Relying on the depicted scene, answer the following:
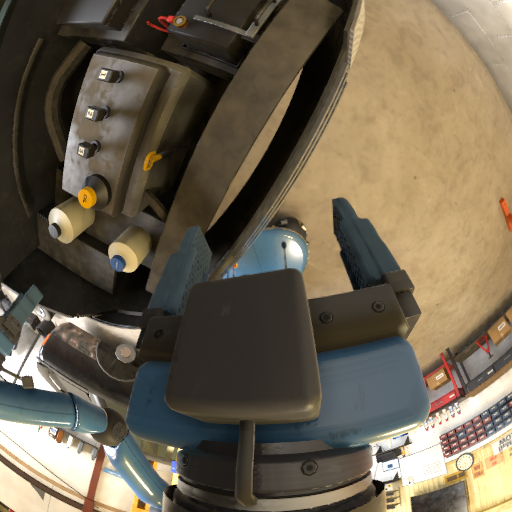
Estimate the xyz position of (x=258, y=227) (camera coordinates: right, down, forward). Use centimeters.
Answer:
(0.6, -7.4, 57.5)

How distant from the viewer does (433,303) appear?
1.789m

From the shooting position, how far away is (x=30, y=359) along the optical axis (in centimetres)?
251.0

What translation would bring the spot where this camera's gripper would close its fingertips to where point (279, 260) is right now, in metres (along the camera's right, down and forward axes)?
(0.123, 0.045, 1.085)

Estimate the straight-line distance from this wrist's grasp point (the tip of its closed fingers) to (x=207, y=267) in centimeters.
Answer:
5.2

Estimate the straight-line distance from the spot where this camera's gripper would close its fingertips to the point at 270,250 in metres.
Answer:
1.054

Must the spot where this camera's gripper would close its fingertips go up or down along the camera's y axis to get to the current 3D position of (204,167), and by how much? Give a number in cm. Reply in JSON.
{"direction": "up", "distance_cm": 19.5}

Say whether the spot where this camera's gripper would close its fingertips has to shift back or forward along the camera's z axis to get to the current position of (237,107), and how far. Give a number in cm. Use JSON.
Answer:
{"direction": "forward", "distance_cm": 26.3}

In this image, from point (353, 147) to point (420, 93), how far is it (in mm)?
631

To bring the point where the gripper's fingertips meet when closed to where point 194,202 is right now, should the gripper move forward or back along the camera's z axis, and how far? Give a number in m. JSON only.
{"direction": "forward", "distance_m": 0.398}

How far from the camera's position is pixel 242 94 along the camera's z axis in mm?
402

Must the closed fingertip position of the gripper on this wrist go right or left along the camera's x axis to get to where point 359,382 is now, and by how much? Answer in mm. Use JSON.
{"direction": "right", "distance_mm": 19}

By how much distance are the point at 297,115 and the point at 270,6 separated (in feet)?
1.625

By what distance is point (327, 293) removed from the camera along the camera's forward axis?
173.0 centimetres

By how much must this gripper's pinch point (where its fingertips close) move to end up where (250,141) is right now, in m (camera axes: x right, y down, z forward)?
(-0.021, -0.242, 0.308)

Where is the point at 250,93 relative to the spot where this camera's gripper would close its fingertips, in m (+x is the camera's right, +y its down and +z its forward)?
(-0.020, -0.337, 0.243)

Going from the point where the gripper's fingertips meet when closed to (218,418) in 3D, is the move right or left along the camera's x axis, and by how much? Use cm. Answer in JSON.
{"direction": "left", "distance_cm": 1.6}

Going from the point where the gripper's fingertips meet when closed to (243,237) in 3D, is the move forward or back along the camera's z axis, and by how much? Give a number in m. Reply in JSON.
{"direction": "forward", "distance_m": 0.415}

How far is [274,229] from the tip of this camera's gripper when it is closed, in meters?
1.011

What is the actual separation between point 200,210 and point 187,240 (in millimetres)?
451
